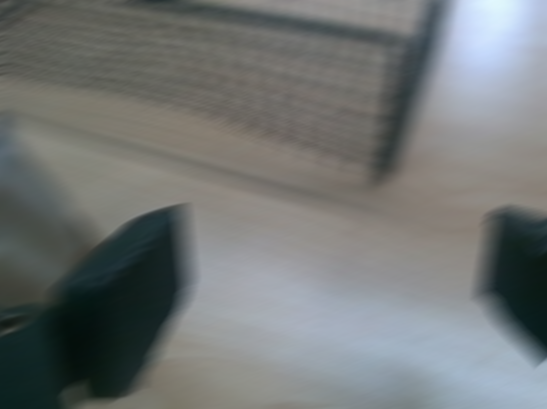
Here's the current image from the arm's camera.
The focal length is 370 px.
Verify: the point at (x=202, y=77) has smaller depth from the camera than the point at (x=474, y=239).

No.

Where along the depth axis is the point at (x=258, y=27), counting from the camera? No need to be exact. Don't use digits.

Twenty-nine centimetres.

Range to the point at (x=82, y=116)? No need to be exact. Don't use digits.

Twenty-five centimetres.

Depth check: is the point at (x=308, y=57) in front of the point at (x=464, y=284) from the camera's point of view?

No.

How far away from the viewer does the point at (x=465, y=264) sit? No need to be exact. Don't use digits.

Sixteen centimetres.

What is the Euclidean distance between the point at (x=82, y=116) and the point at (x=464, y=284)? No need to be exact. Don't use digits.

Twenty-five centimetres.

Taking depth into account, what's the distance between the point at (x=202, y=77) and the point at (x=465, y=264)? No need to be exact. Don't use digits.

Twenty centimetres.

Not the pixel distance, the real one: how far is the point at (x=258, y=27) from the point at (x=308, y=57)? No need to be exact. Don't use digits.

Six centimetres.

